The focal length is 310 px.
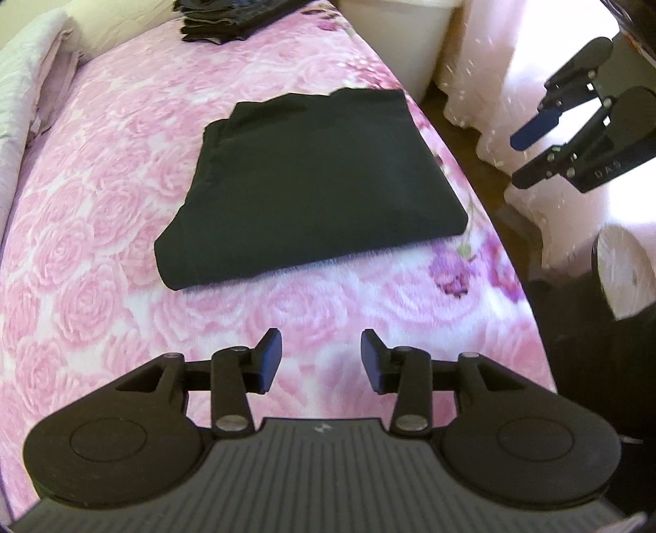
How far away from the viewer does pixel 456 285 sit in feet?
1.00

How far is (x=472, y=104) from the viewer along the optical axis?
93.0 cm

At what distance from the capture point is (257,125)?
377 millimetres

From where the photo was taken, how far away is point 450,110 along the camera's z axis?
101.4 centimetres

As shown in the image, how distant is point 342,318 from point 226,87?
1.496 ft

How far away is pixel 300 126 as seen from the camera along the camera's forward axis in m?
0.37

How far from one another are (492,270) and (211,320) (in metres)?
0.32

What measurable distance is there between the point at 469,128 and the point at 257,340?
1.23 metres

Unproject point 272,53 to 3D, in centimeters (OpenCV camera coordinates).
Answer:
(-10.3, -43.6, 50.5)

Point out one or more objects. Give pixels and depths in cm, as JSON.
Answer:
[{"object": "folded black garment", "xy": [311, 184], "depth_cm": 32.5}]

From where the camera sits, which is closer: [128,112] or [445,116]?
[128,112]

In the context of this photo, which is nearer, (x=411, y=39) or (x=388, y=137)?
(x=388, y=137)

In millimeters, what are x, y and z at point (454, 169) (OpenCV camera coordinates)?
(176, -127, 361)

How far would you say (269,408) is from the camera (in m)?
0.26

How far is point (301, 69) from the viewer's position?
468 millimetres

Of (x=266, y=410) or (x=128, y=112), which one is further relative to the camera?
(x=128, y=112)

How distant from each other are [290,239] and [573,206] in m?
0.88

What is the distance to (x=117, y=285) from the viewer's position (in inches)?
12.55
